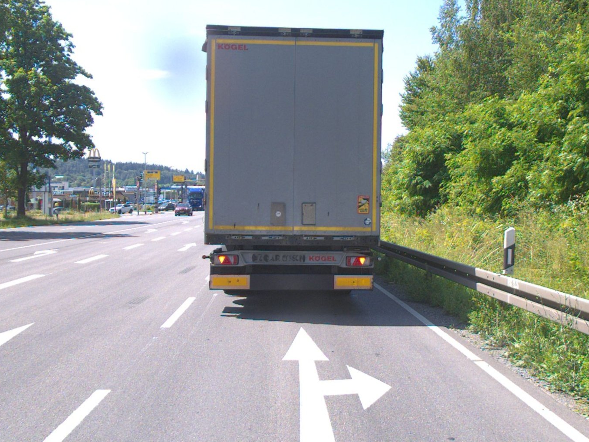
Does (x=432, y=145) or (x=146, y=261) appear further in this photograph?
(x=432, y=145)

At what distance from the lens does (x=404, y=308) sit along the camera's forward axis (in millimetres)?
10785

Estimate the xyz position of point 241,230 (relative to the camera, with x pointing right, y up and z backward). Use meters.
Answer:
(-0.76, -0.13, -10.06)

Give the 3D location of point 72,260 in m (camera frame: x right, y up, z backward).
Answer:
(-6.06, -1.02, -19.23)

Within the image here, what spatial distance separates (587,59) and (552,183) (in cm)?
309

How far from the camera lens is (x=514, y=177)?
21.3m

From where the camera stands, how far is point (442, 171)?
30.6 meters

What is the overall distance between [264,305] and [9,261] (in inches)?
391

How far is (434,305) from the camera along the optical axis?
11.5 metres

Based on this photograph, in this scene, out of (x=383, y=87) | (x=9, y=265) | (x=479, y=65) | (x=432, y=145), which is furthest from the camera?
(x=479, y=65)

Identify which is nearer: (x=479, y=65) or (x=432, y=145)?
(x=432, y=145)

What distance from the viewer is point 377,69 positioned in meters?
10.1

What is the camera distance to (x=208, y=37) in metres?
9.98

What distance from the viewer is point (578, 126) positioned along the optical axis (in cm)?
1658

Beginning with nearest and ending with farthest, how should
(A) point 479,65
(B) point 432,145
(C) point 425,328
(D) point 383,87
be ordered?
(C) point 425,328 < (D) point 383,87 < (B) point 432,145 < (A) point 479,65

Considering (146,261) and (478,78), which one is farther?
(478,78)

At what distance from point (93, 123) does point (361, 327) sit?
55.3 m

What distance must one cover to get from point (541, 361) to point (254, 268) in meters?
5.20

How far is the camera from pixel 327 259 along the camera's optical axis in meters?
10.3

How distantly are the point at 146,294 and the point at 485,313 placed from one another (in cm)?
603

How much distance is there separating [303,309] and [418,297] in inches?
96.5

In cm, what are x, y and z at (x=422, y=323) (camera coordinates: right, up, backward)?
(177, -134, -965)

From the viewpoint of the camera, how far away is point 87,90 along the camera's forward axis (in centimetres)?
5900
